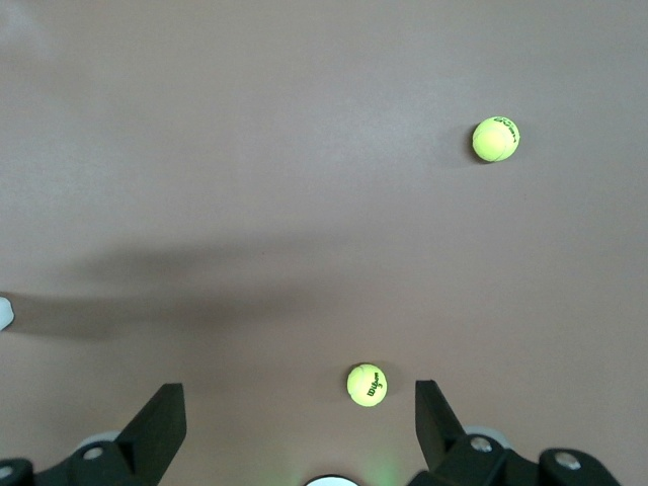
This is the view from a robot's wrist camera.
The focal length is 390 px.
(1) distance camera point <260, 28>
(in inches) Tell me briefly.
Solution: The distance from the camera to point <260, 28> is 23.7 in.
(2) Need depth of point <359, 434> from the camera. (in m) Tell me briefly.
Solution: The estimated depth of point <359, 434> from the camera is 0.728 m.
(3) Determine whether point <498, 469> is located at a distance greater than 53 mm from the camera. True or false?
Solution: true
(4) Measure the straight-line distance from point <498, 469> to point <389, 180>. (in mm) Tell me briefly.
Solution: The actual distance between point <498, 469> and point <389, 180> is close to 573 mm.
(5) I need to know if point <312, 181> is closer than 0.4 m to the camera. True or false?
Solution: false
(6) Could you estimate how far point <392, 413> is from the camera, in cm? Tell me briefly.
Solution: From the lens, point <392, 413> is about 72.0 cm away.
